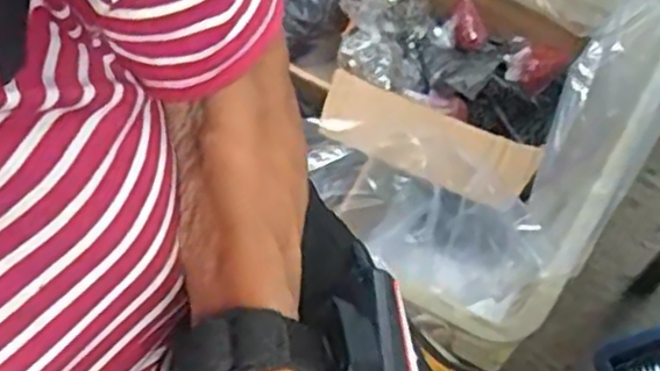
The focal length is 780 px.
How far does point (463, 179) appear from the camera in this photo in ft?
2.544

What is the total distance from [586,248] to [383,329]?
1.141 ft

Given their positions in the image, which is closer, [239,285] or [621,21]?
[239,285]

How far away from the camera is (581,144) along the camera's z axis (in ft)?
2.386

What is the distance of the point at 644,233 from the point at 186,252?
77.6 centimetres

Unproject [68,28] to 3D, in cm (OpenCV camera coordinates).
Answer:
(-8.6, -5.1, 26.2)

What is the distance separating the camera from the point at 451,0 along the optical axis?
0.898 m

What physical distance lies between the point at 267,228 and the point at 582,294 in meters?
0.736

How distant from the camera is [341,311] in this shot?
0.914ft

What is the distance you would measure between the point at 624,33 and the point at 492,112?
10.28 inches

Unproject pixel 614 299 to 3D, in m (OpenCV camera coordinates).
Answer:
(0.337, 0.136, 0.911)

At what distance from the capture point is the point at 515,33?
0.874 metres

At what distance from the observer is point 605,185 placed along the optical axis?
0.617 meters

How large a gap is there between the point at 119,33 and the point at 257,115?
0.067 meters

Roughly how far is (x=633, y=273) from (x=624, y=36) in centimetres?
33.6

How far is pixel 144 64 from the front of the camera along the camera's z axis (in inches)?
11.35

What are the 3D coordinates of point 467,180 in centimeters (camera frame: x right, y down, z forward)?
(13.7, -0.4, 77.3)

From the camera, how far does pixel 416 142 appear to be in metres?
0.816

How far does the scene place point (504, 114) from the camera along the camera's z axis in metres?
0.927
